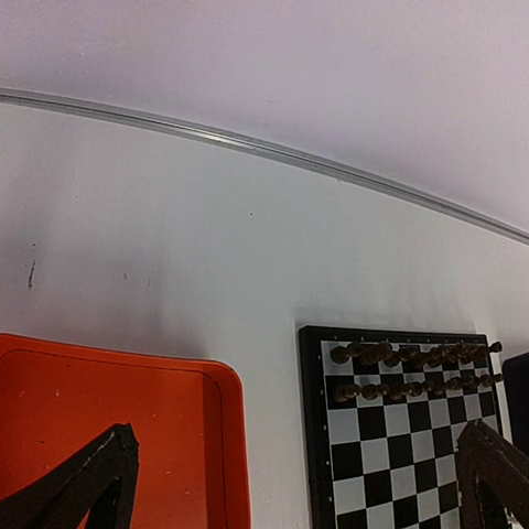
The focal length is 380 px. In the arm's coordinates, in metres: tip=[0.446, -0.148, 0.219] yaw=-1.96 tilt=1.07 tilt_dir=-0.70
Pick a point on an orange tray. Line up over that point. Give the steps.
Orange tray: at (42, 397)
Spot straight below the gripper: (166, 452)
Gap right in the image ≈ -0.100 m
Gap up in the image ≈ 0.023 m
Image right, in the arm's axes = (cos(yaw), sin(yaw)) = (cos(-1.96), sin(-1.96)) = (-0.379, -0.925)
Image up, in the arm's axes = (-sin(yaw), cos(yaw)) = (0.925, -0.379)
Move = gap right × image right + gap up × image up = -0.100 × (-0.379, -0.925) + 0.023 × (0.925, -0.379) = (0.059, 0.084) m
New position = tip + move = (0.446, -0.148) + (0.059, 0.084) = (0.505, -0.064) m
Distance to move = √(0.059² + 0.084²) = 0.103 m
Lined up to begin with (within 0.02 m)? 0.103 ≥ 0.02, so no
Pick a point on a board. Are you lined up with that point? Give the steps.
Board: at (380, 454)
Spot straight below the gripper: (166, 452)
Gap right in the image ≈ 0.191 m
Gap up in the image ≈ 0.004 m
Image right, in the arm's axes = (cos(yaw), sin(yaw)) = (cos(-1.96), sin(-1.96)) = (-0.379, -0.925)
Image up, in the arm's axes = (-sin(yaw), cos(yaw)) = (0.925, -0.379)
Move = gap right × image right + gap up × image up = 0.191 × (-0.379, -0.925) + 0.004 × (0.925, -0.379) = (-0.069, -0.178) m
New position = tip + move = (0.446, -0.148) + (-0.069, -0.178) = (0.377, -0.326) m
Distance to move = √((-0.069)² + (-0.178)²) = 0.191 m
Lined up (within 0.02 m)? 0.191 ≥ 0.02, so no
